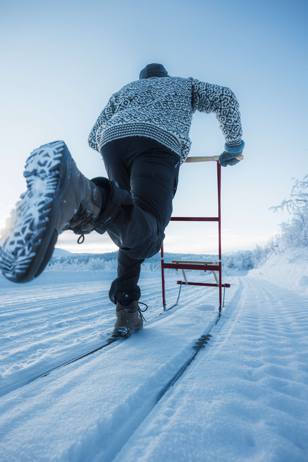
Estimate depth: the knit patterned sweater at column 165, row 112. Tell me briefly.
1.32 m from the camera.
Along its longest axis, how long is the knit patterned sweater at column 165, row 112? Answer in a sentence.
It's about 0.71 m long.
Find the real distance, not the image one, between the knit patterned sweater at column 165, row 112 and the snow boot at column 127, row 319. Tell me briefly.
approx 1.10 m
What's the z-distance of the snow boot at column 127, row 319 from the camera? Tell me briefly.
Around 1.55 m.
